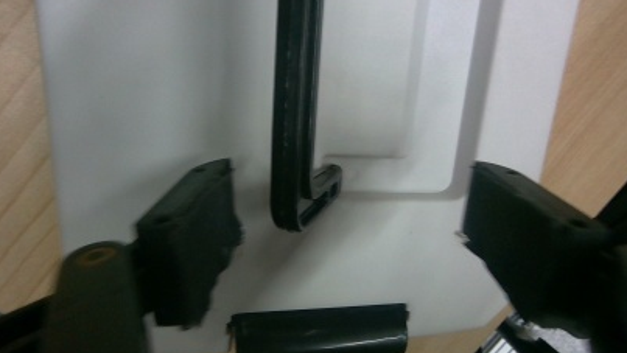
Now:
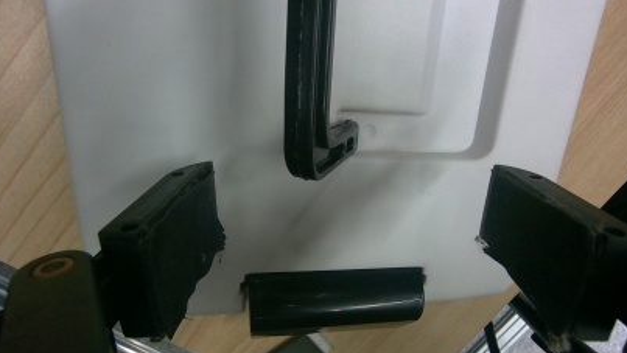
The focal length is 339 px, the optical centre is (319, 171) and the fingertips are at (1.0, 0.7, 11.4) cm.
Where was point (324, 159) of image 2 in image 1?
[309, 208]
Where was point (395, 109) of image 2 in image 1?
[377, 152]
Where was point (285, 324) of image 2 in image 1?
out of view
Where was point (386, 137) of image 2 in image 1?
[369, 180]
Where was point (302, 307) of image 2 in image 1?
[290, 345]
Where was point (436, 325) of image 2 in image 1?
out of view
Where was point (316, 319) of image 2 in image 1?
out of view
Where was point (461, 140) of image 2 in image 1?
[440, 181]
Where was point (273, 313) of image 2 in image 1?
[261, 351]
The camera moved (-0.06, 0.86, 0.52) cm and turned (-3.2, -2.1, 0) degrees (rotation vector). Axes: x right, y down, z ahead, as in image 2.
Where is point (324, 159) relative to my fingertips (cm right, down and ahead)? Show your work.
Match in image 1: (309, 208)
Lens distortion: small
Corrected for the turn = (309, 208) rotated by (3.2, 2.1, 0) degrees = (321, 189)
Parallax in y = 189 - 159 = 30 px
Pixels from centre = 189 - 171 = 18 px
Depth = (focal length × move down - pixels from centre × move ahead) / parallax = (339 × 0.86 - 18 × 0.52) / 30 = (291.54 - 9.36) / 30 = 282.18 / 30 = 9.4 cm
Right of the camera = (x - centre x) × depth / focal length = (324 - 319) × 9.4 / 339 = 0.1 cm
Down from the camera = (y - centre y) × depth / focal length = (159 - 171) × 9.4 / 339 = -0.3 cm
Offset = (right, down, depth) - fingertips = (0.1, -0.3, 9.4) - (1.0, 0.7, 11.4) = (-0.9, -1.0, -2.0) cm
Would the fingertips close on that exact spot? maybe
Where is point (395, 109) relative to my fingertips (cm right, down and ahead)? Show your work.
Match in image 1: (377, 152)
Lens distortion: small
Corrected for the turn = (377, 152) rotated by (3.2, 2.1, 0) degrees = (390, 133)
Parallax in y = 133 - 109 = 24 px
Pixels from centre = 133 - 171 = -38 px
Depth = (focal length × move down - pixels from centre × move ahead) / parallax = (339 × 0.86 - (-38) × 0.52) / 24 = (291.54 - (-19.76)) / 24 = 311.3 / 24 = 13.0 cm
Right of the camera = (x - centre x) × depth / focal length = (395 - 319) × 13.0 / 339 = 2.9 cm
Down from the camera = (y - centre y) × depth / focal length = (109 - 171) × 13.0 / 339 = -2.4 cm
Offset = (right, down, depth) - fingertips = (2.9, -2.4, 13.0) - (1.0, 0.7, 11.4) = (1.9, -3.1, 1.6) cm
Would the fingertips close on that exact spot? no
